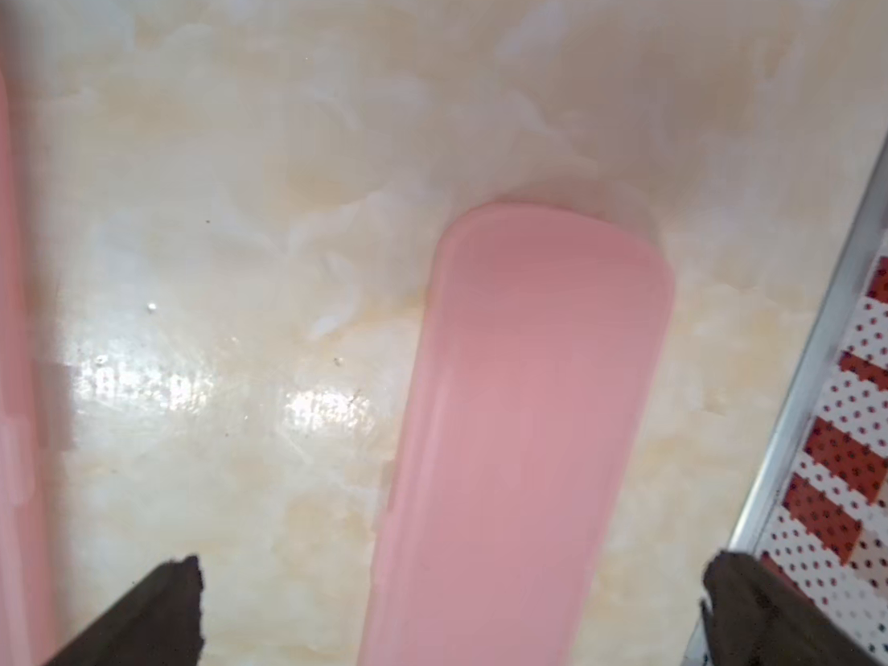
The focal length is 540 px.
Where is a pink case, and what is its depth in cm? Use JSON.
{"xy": [552, 294], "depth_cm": 17.1}
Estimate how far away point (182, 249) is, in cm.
15.5
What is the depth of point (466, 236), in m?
0.163
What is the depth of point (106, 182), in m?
0.147
